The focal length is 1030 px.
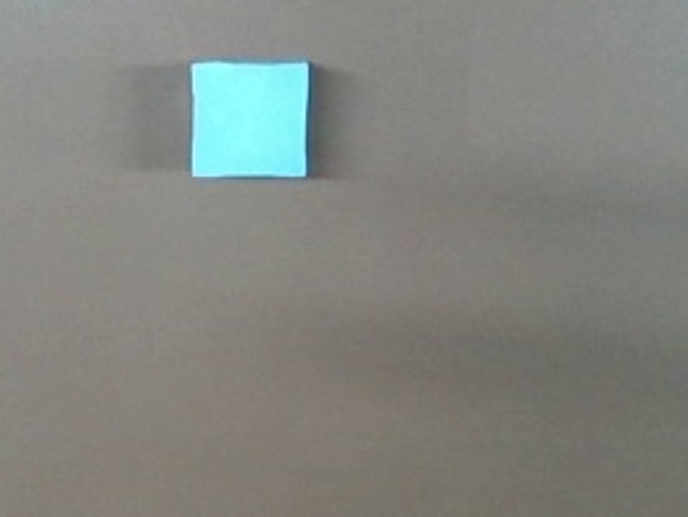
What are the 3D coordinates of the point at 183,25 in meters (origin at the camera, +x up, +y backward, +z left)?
(0.132, -0.570, 0.092)

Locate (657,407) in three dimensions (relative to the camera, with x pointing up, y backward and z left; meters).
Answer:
(-0.088, -0.634, -0.183)

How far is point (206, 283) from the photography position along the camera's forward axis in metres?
0.60

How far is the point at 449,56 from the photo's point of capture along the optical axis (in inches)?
23.06

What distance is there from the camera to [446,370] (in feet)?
2.03

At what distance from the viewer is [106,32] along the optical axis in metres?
0.57

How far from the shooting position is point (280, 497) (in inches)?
24.66

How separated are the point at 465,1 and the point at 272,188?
5.92 inches

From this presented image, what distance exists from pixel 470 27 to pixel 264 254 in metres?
0.17

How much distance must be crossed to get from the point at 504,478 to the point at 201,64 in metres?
0.31

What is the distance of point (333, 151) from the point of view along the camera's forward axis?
0.59 m

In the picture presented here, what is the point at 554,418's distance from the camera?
630mm

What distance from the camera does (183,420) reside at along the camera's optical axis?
613 mm

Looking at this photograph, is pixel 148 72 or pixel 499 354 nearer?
pixel 148 72

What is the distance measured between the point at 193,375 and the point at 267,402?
47 mm

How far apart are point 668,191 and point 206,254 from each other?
0.27 metres

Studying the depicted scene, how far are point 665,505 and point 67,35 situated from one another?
451 mm

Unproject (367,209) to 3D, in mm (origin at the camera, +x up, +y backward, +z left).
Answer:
(29, -598, -12)

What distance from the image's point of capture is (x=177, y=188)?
58.7 centimetres
